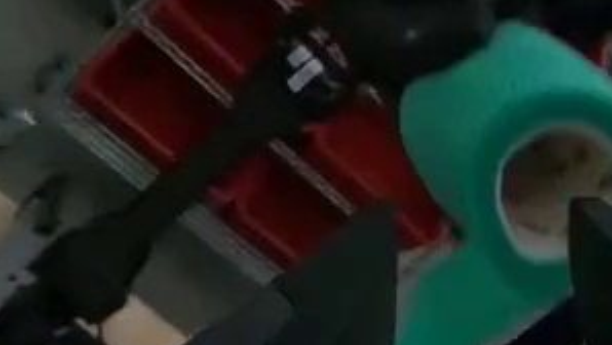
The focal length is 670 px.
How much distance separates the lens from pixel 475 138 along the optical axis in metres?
0.144

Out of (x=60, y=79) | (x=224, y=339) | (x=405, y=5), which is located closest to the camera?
(x=224, y=339)

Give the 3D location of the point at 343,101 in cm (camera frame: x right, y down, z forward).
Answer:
(3.5, -6.3, 58.9)

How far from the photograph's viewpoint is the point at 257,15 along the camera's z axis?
1.982 metres

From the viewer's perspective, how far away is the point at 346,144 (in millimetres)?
2173

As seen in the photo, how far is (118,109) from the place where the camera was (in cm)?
198.8

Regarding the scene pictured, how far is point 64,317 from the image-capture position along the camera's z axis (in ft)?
2.302

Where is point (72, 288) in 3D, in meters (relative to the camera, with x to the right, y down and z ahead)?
(-0.208, 0.104, 0.667)

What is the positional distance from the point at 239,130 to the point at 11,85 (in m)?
1.946

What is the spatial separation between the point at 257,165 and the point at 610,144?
6.991 feet

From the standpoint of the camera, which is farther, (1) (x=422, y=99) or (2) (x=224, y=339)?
(1) (x=422, y=99)

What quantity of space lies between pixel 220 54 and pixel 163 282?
785mm

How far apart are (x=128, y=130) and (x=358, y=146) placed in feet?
2.309

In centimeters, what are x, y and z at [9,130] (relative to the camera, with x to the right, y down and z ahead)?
(-83.2, -12.8, 206.2)

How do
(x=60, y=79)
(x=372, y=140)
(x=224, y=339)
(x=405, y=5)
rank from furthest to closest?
1. (x=372, y=140)
2. (x=60, y=79)
3. (x=405, y=5)
4. (x=224, y=339)

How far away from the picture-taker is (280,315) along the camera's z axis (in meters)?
0.068

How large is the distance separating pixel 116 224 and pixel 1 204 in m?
0.250

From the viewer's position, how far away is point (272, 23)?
1.988m

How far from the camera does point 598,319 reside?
8.7 centimetres

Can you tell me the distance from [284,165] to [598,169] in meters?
2.166

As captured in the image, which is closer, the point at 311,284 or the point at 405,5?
the point at 311,284

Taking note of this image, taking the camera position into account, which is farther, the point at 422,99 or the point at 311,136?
the point at 311,136

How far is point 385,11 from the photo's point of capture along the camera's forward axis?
0.199 m
